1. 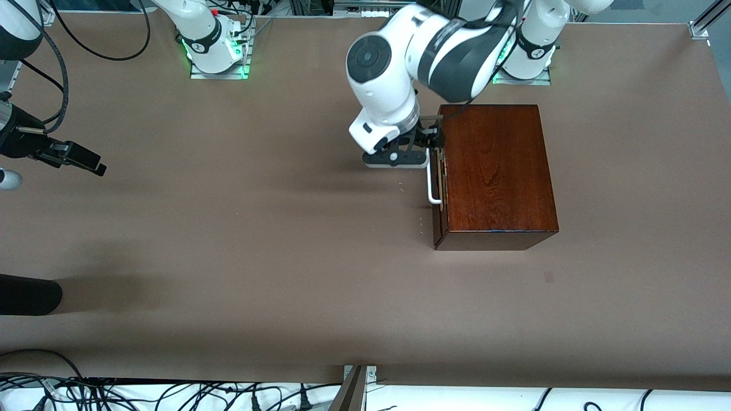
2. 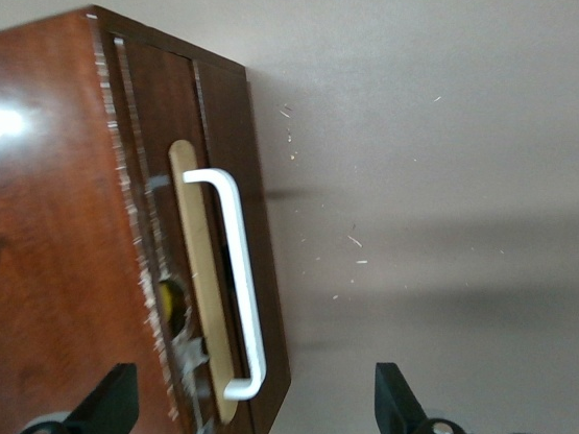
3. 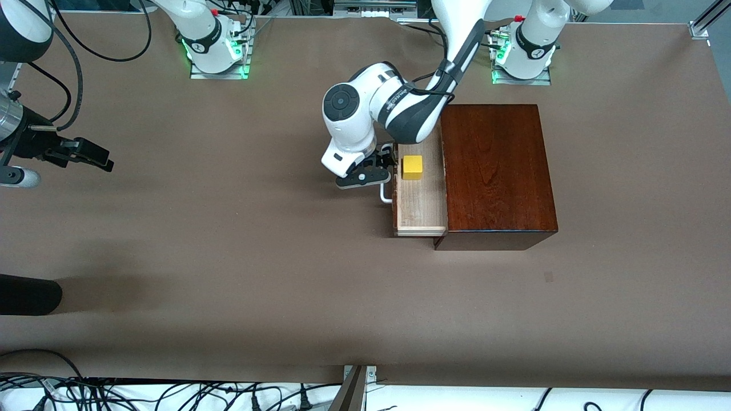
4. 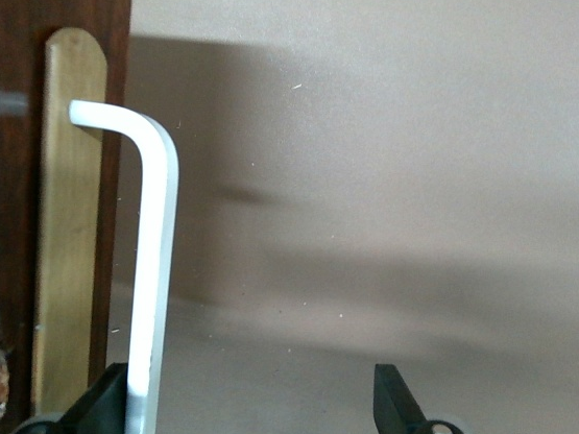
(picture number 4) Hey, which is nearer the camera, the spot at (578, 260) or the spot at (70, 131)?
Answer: The spot at (70, 131) is nearer.
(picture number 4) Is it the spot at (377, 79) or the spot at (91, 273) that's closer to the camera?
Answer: Pretty sure it's the spot at (91, 273).
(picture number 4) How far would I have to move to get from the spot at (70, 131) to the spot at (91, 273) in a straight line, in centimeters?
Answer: That's roughly 5 cm.
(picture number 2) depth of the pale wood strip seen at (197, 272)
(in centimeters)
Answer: 26 cm, roughly.
